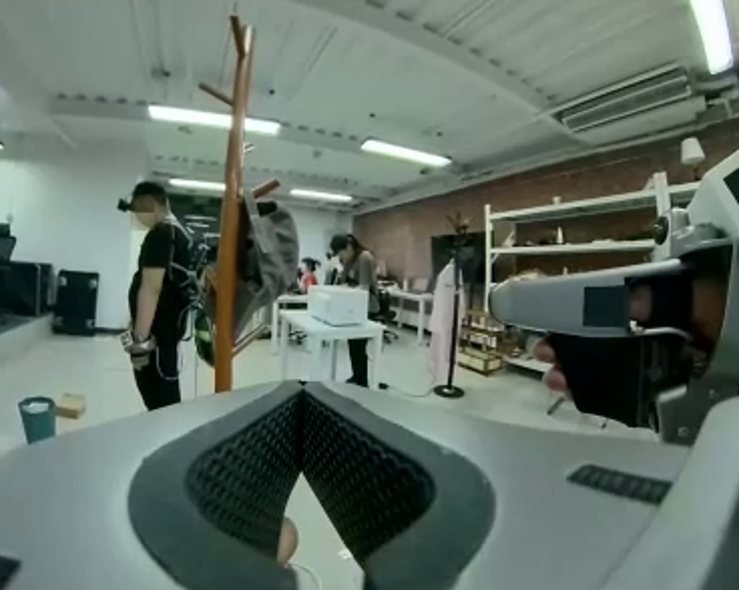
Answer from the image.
Of the person at (147, 300) and the surface at (525, 1), the one with the larger depth is the surface at (525, 1).
Of the surface at (388, 265) and the coat stand at (233, 207), the one with the larger depth is the surface at (388, 265).
Of the surface at (543, 29) and the surface at (217, 296), the one with the larger depth is the surface at (543, 29).
Measured from the camera, the surface at (452, 346) is 2.90m away.
From where the picture was taken, the surface at (364, 380) is about 2.67m away.
